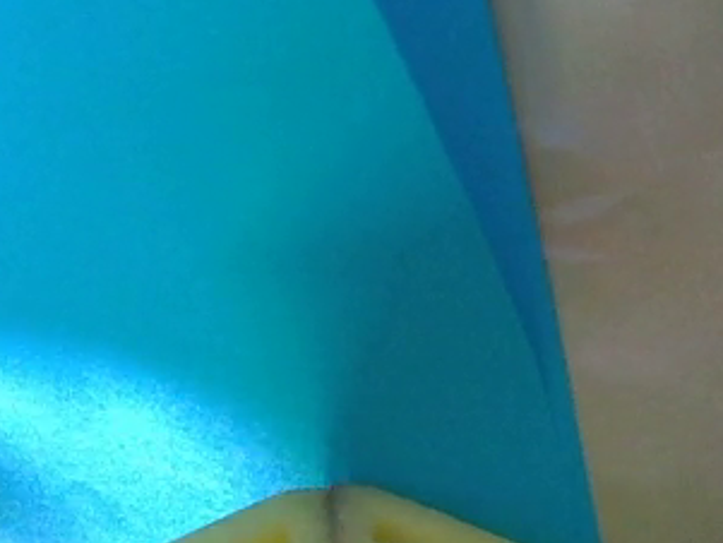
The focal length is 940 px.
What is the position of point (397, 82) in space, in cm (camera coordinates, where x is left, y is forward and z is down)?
(-0.3, 7.4, -1.5)

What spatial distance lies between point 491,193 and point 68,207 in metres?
0.048

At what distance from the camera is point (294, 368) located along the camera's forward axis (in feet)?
0.299

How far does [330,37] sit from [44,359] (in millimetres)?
59

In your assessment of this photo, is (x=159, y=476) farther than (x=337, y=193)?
Yes

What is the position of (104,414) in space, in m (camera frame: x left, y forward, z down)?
(0.030, 0.110, 0.016)

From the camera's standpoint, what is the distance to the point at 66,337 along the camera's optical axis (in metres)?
0.108

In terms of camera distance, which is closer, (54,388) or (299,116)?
(299,116)

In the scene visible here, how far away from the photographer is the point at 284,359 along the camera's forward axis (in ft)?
0.300

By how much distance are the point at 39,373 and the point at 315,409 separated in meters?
0.040

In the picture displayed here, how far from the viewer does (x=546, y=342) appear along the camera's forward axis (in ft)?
0.255

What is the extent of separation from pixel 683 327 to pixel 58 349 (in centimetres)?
7.1

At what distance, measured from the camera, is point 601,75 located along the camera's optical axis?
0.068 meters

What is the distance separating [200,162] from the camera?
8.7 centimetres

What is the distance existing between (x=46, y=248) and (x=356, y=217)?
4.1cm

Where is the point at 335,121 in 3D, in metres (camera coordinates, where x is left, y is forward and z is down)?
(0.002, 0.078, -0.013)

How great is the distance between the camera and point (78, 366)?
0.357 feet

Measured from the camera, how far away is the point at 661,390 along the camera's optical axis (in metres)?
0.074

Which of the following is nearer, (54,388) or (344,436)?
(344,436)

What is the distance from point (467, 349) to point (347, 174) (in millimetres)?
18

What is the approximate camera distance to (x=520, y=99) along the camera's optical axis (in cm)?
7.2
